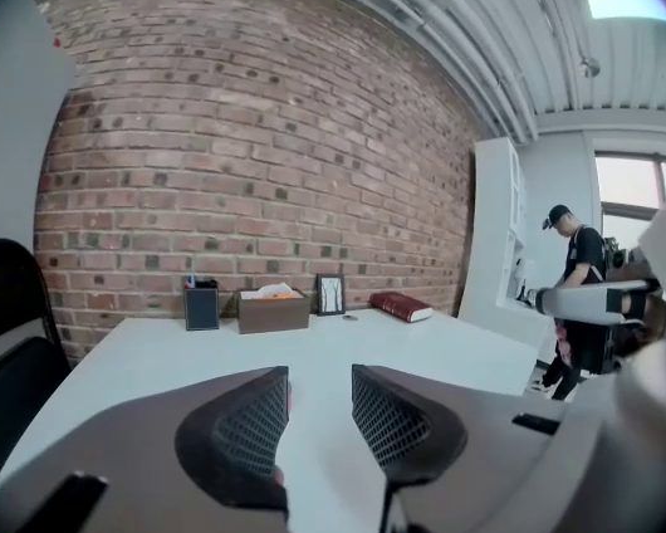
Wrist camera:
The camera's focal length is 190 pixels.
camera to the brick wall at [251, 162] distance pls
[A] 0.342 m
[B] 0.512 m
B
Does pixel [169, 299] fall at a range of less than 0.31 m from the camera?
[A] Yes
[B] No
B
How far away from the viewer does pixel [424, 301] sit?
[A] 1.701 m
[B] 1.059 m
B
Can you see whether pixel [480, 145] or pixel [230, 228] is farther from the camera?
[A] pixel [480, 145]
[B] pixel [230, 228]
A
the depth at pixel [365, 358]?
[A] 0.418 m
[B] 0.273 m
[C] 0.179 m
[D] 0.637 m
A
